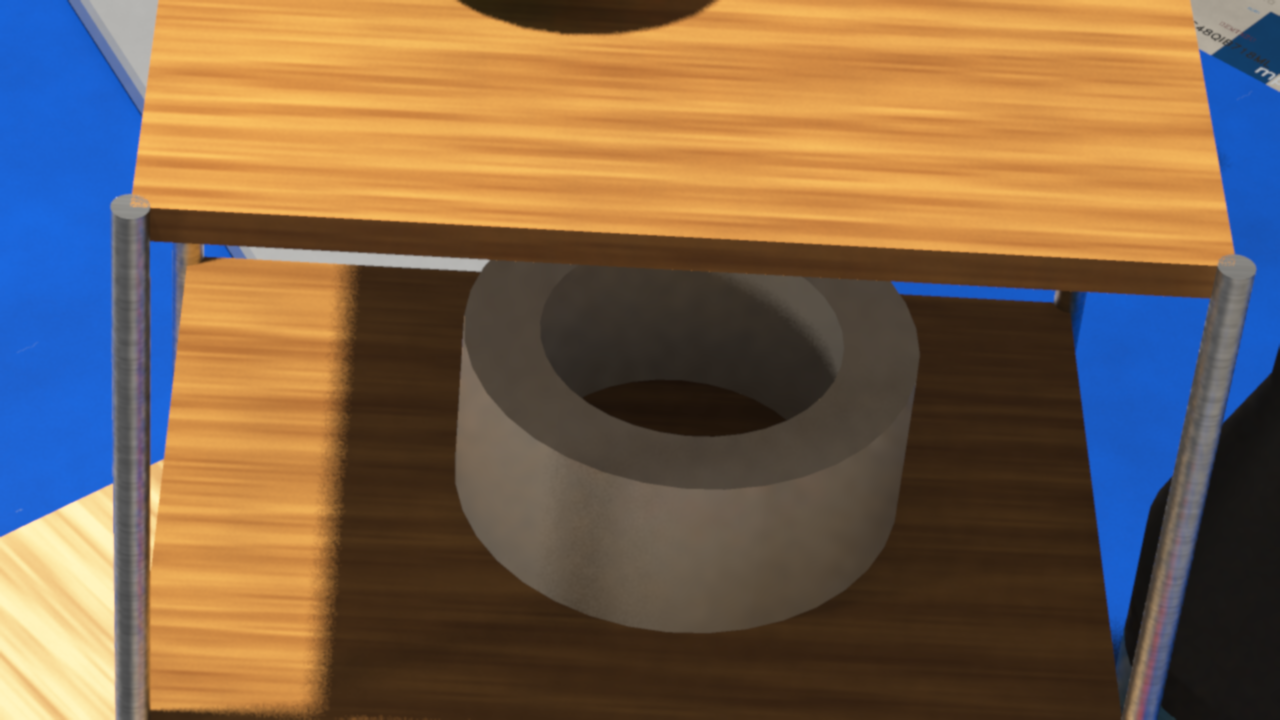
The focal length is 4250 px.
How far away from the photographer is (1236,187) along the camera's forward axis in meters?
1.475

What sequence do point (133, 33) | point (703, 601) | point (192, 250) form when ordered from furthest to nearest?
point (133, 33) → point (192, 250) → point (703, 601)

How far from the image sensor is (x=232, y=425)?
3.586ft

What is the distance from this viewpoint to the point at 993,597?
3.496 feet

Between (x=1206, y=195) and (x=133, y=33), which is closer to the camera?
(x=1206, y=195)

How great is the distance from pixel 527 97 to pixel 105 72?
554 mm

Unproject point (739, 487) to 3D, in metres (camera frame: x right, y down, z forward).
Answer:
(0.024, 0.031, 1.018)

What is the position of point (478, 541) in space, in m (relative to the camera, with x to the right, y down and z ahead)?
(-0.041, 0.046, 1.067)

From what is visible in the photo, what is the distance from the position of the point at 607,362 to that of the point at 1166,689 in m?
0.169

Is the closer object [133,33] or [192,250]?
[192,250]

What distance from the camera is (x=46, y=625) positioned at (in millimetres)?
1268

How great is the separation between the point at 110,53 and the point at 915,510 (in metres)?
0.482

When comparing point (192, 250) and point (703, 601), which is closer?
point (703, 601)

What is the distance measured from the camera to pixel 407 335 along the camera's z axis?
1.125 meters

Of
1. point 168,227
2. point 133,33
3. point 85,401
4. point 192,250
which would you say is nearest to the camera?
point 168,227

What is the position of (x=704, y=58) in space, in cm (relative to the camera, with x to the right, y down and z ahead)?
(1.5, -6.8, 96.4)

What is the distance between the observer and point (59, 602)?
1276 millimetres

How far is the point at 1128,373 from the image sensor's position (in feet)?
4.577

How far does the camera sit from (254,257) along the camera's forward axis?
1.387 metres

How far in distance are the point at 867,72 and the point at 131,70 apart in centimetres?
54.5

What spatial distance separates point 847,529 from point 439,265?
0.369m

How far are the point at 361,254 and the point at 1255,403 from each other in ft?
1.433

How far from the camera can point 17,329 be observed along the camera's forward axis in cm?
137.0
